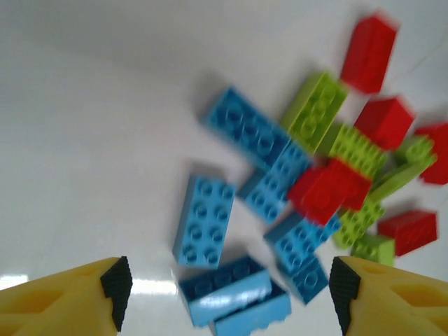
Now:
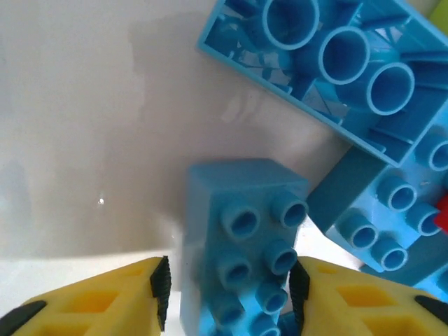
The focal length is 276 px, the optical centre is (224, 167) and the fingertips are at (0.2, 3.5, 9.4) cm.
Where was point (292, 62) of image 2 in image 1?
[234, 130]
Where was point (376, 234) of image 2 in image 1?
[265, 202]
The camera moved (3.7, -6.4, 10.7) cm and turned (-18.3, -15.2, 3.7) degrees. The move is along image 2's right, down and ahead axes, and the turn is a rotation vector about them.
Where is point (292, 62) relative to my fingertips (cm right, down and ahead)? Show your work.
Same point in image 1: (234, 130)
Lens distortion: small
With the camera's turn undone = (234, 130) rotated by (18.3, 15.2, -3.7) degrees = (310, 25)
Disparity in y = 25 - 62 = -37 px
Pixels from centre = 25 - 167 = -142 px
Depth = (focal length * move down - pixels from centre * move ahead) / disparity = (276 * (-6.4) - (-142) * 10.7) / (-37) = (-1766.4 - (-1519.4)) / (-37) = -247 / (-37) = 6.7 cm
Right of the camera = (x - centre x) * depth / focal length = (292 - 224) * 6.7 / 276 = 1.7 cm
Down from the camera = (y - centre y) * depth / focal length = (62 - 167) * 6.7 / 276 = -2.5 cm
From the fingertips = (right, down, depth) - fingertips = (1.7, -2.5, 6.7) - (0.2, 3.5, 9.4) = (1.5, -6.0, -2.7) cm
If I closed now, would that point be between the fingertips? no
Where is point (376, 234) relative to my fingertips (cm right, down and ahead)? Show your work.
Same point in image 1: (265, 202)
Lens distortion: small
With the camera's turn undone = (265, 202) rotated by (18.3, 15.2, -3.7) degrees = (346, 106)
Disparity in y = 106 - 234 = -128 px
Pixels from centre = 106 - 167 = -61 px
Depth = (focal length * move down - pixels from centre * move ahead) / disparity = (276 * (-6.4) - (-61) * 10.7) / (-128) = (-1766.4 - (-652.7)) / (-128) = -1113.7 / (-128) = 8.7 cm
Right of the camera = (x - centre x) * depth / focal length = (376 - 224) * 8.7 / 276 = 4.8 cm
Down from the camera = (y - centre y) * depth / focal length = (234 - 167) * 8.7 / 276 = 2.1 cm
From the fingertips = (right, down, depth) - fingertips = (4.8, 2.1, 8.7) - (0.2, 3.5, 9.4) = (4.6, -1.4, -0.7) cm
If I closed now, would that point be between the fingertips? maybe
